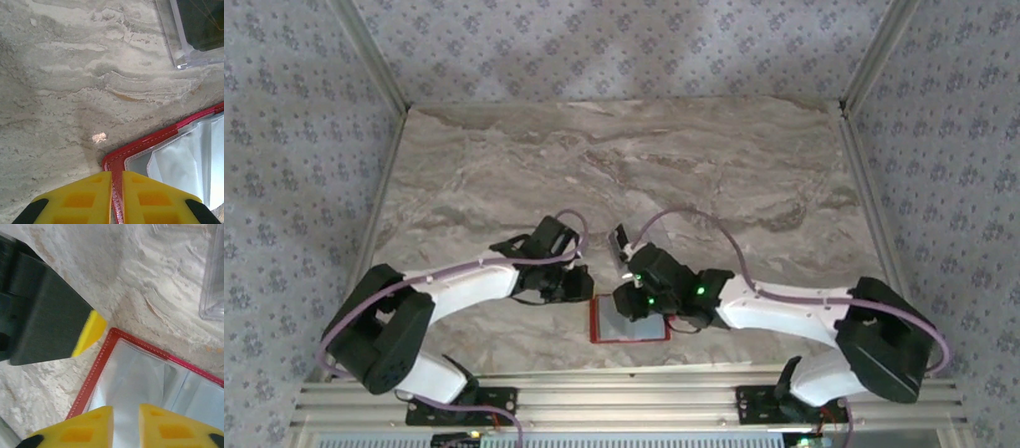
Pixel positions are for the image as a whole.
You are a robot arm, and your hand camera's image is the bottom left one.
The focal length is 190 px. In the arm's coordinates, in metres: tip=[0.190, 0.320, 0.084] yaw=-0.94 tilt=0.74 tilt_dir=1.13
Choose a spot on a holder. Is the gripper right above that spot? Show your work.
Holder: pixel (113, 370)
Spot straight below the gripper: (159, 399)
Offset right in the picture ≈ -0.042 m
Offset up in the picture ≈ 0.024 m
Picture right, in the arm's axes = (cos(yaw), sin(yaw)) = (cos(-0.94), sin(-0.94)) = (0.590, -0.808)
Picture up, in the arm's axes = (-sin(yaw), cos(yaw)) = (0.808, 0.590)
Move = offset right × picture right + offset up × picture up = -0.042 × (0.590, -0.808) + 0.024 × (0.808, 0.590) = (-0.005, 0.048) m
Target = tip + move = (0.190, 0.320) + (-0.005, 0.048) = (0.185, 0.368) m
Distance to move = √((-0.005)² + 0.048²) = 0.048 m
Lined up (within 0.02 m)? 0.048 ≥ 0.02, so no
